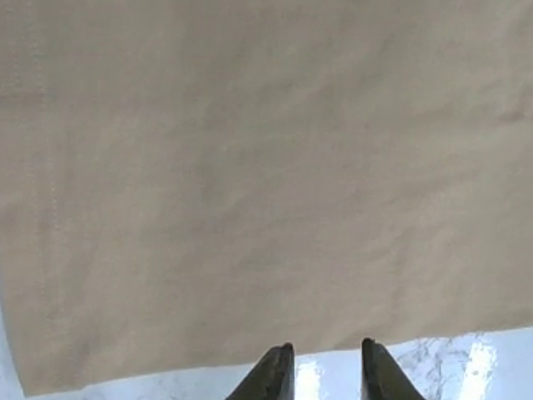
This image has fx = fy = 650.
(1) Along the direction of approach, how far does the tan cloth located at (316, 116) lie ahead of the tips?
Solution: Looks like 12.7cm.
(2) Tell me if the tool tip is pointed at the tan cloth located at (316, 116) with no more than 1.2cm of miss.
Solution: No.
